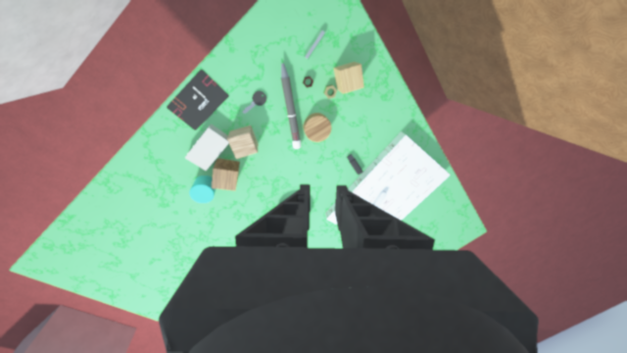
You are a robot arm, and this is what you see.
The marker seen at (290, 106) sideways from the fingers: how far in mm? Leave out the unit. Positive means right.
-39

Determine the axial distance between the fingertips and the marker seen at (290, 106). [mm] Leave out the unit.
275

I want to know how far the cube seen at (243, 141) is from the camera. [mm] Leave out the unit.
388

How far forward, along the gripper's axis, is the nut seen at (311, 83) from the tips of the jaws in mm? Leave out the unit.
282

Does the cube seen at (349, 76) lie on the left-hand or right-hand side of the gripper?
right

